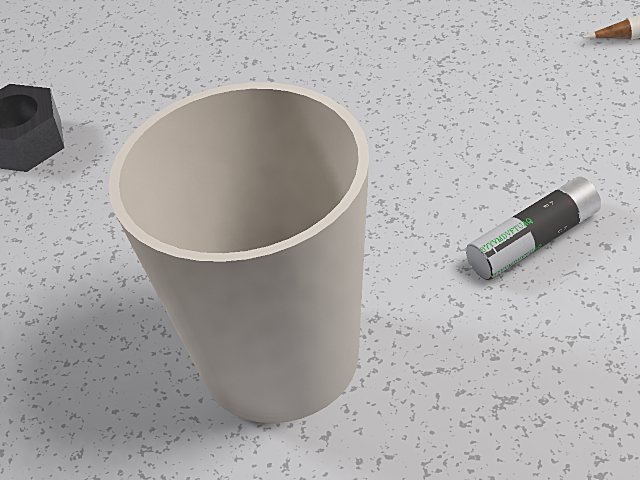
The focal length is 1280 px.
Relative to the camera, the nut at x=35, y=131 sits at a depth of 19.7 inches.
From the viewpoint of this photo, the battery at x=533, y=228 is 17.1 inches away.
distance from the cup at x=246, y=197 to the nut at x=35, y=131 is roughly 5.0 inches
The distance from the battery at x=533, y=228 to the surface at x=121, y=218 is 6.0 inches.
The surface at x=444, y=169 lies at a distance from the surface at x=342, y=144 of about 4.3 inches.
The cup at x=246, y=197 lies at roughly 16.2 inches from the camera.
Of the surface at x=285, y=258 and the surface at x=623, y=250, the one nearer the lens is the surface at x=285, y=258.
